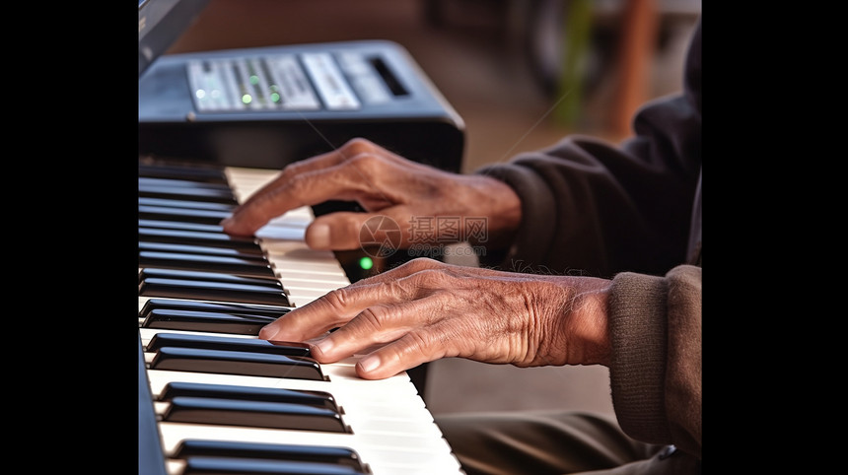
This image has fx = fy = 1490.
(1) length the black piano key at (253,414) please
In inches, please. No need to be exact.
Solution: 3
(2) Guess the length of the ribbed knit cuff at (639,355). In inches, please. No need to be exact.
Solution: 3
